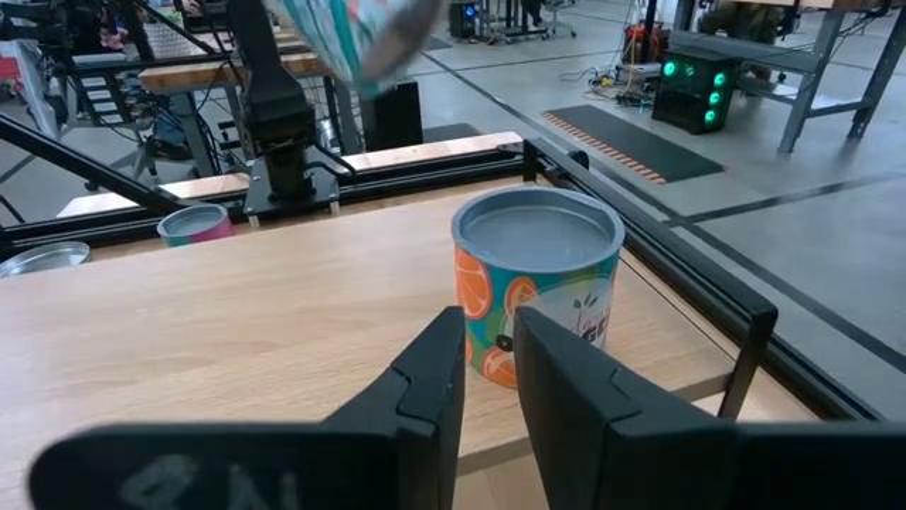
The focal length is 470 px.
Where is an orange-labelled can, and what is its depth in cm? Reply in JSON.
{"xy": [538, 284], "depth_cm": 15.3}
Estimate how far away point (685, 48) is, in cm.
334.8
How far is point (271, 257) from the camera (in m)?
0.277
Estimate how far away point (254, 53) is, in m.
0.536
